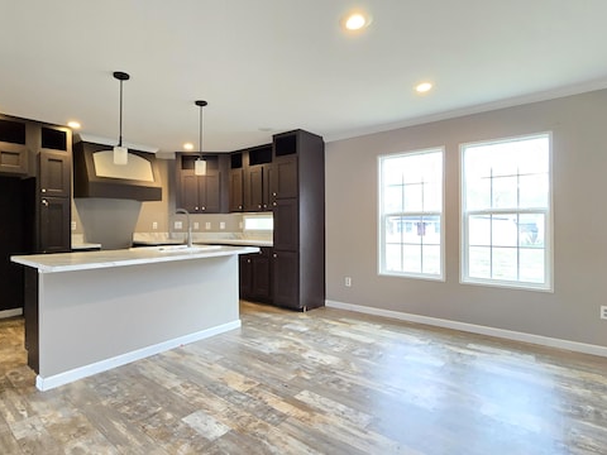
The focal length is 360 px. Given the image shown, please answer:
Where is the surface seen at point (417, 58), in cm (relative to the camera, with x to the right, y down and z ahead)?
(84, -127, 280)

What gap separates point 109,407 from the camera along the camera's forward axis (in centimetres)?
222

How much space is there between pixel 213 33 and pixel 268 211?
3387 mm

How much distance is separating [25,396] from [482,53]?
405 centimetres

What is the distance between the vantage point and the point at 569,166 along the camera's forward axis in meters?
3.60

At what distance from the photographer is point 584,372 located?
10.1 feet

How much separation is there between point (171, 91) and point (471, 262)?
3.60 metres

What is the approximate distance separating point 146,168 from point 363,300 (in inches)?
149

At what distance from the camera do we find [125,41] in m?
2.30

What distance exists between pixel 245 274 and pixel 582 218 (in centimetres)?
398

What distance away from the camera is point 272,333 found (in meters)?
3.86

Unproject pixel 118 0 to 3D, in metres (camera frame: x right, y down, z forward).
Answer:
(-1.03, -1.26, 1.90)

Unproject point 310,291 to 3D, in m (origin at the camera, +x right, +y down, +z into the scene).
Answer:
(0.08, 0.87, 4.92)

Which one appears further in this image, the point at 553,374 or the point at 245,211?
the point at 245,211

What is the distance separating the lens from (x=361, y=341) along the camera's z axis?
12.0 feet

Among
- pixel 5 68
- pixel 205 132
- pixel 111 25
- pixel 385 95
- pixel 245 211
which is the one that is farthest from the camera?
pixel 245 211

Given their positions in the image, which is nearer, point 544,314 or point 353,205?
point 544,314

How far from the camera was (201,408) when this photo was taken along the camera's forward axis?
7.44 ft

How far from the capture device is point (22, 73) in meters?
2.71

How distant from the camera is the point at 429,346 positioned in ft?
11.7

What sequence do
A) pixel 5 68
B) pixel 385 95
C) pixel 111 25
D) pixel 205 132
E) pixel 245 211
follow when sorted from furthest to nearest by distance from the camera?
pixel 245 211 → pixel 205 132 → pixel 385 95 → pixel 5 68 → pixel 111 25

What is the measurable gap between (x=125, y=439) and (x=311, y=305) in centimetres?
322
